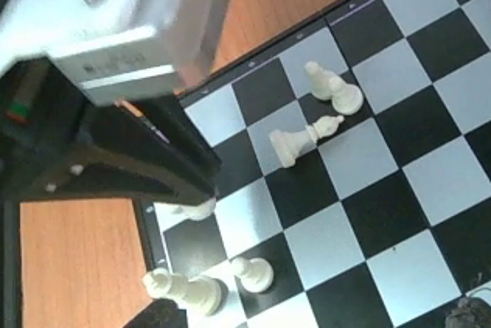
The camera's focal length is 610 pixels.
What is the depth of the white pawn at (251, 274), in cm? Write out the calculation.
True size ≈ 1.8 cm
Opposite edges: (233, 274), (271, 276)
Apparent size = √((271 − 233)² + (276 − 274)²) = 38 px
Distance from the camera = focal length × true size / apparent size = 610 × 1.8 / 38 = 28.9 cm
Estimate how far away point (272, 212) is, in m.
0.301
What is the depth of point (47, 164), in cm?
19.2
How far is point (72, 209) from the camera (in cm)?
37.4
